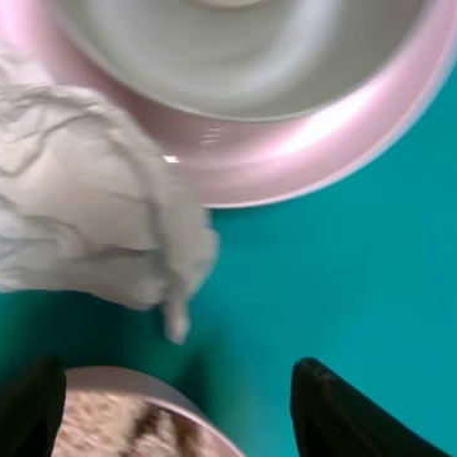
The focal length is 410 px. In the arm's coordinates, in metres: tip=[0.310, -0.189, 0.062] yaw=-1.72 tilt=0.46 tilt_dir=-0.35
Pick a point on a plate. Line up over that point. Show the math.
Plate: pixel (253, 164)
Where the gripper would land: (161, 317)
Error right in the image ≈ 0.034 m
Error up in the image ≈ 0.057 m
Image right, in the arm's axes = (cos(yaw), sin(yaw)) = (cos(-1.72), sin(-1.72)) = (-0.149, -0.989)
Image up, in the arm's axes = (-sin(yaw), cos(yaw)) = (0.989, -0.149)
Move = error right × image right + error up × image up = 0.034 × (-0.149, -0.989) + 0.057 × (0.989, -0.149) = (0.051, -0.042) m
Target = tip + move = (0.310, -0.189) + (0.051, -0.042) = (0.361, -0.231) m
Length of the move = √(0.051² + (-0.042)²) = 0.066 m
Lined up before moving (within 0.02 m)? 0.066 ≥ 0.02, so no
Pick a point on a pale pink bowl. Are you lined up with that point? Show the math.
Pale pink bowl: pixel (112, 380)
Where the gripper would land: (161, 317)
Error right in the image ≈ -0.017 m
Error up in the image ≈ -0.021 m
Image right, in the arm's axes = (cos(yaw), sin(yaw)) = (cos(-1.72), sin(-1.72)) = (-0.149, -0.989)
Image up, in the arm's axes = (-sin(yaw), cos(yaw)) = (0.989, -0.149)
Move = error right × image right + error up × image up = -0.017 × (-0.149, -0.989) + (-0.021) × (0.989, -0.149) = (-0.018, 0.020) m
Target = tip + move = (0.310, -0.189) + (-0.018, 0.020) = (0.292, -0.169) m
Length of the move = √((-0.018)² + 0.020²) = 0.027 m
Lined up (within 0.02 m)? 0.027 ≥ 0.02, so no
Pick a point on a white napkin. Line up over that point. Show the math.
White napkin: pixel (90, 224)
Where the gripper would land: (161, 317)
Error right in the image ≈ -0.022 m
Error up in the image ≈ 0.034 m
Image right, in the arm's axes = (cos(yaw), sin(yaw)) = (cos(-1.72), sin(-1.72)) = (-0.149, -0.989)
Image up, in the arm's axes = (-sin(yaw), cos(yaw)) = (0.989, -0.149)
Move = error right × image right + error up × image up = -0.022 × (-0.149, -0.989) + 0.034 × (0.989, -0.149) = (0.037, 0.017) m
Target = tip + move = (0.310, -0.189) + (0.037, 0.017) = (0.347, -0.172) m
Length of the move = √(0.037² + 0.017²) = 0.041 m
Lined up before moving (within 0.02 m)? 0.041 ≥ 0.02, so no
